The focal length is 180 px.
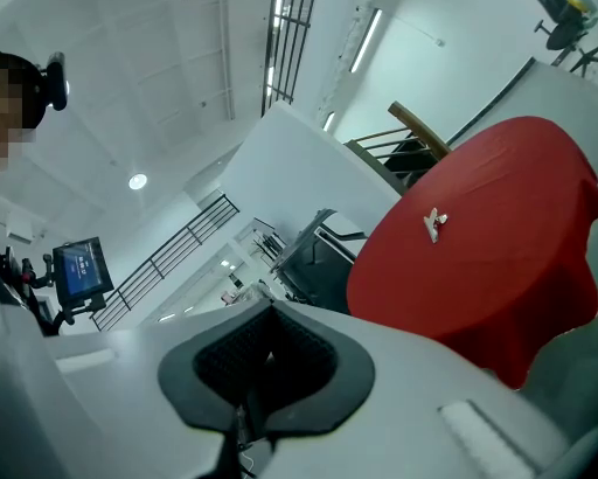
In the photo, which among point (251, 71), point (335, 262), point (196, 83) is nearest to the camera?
point (335, 262)

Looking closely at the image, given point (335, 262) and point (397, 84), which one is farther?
point (397, 84)

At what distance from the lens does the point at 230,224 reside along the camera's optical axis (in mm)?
5014

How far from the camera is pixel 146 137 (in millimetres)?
3466

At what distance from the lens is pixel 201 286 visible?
541.7 cm

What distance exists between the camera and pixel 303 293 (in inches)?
58.45

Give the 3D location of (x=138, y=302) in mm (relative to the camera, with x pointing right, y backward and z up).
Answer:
(-4765, -4027, -2103)

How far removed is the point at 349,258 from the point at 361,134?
372.7cm

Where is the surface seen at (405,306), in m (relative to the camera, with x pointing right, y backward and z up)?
(0.303, -0.466, -0.194)

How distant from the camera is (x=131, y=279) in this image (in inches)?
161.67

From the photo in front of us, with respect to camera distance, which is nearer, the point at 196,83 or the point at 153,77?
the point at 153,77

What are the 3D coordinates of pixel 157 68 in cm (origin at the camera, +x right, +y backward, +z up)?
(-337.5, -223.1, 412.6)

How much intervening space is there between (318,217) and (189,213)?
16.705ft

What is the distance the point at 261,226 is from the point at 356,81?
3.584m

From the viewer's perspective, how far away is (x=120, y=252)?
4162mm

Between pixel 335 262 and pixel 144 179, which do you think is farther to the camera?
pixel 144 179

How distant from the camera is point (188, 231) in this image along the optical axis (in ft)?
15.724

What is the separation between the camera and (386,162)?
107.42 inches

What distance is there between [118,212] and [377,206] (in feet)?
22.918

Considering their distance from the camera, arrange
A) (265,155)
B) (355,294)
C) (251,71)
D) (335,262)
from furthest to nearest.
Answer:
(251,71), (265,155), (335,262), (355,294)

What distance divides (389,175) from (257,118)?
6.565 metres

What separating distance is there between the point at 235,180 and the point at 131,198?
158.67 inches

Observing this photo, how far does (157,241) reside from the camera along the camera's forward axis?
4.543m
